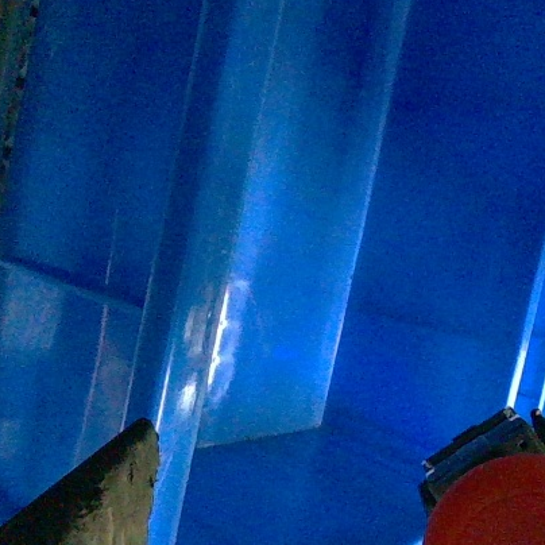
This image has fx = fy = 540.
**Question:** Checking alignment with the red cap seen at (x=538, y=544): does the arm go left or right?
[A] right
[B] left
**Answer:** A

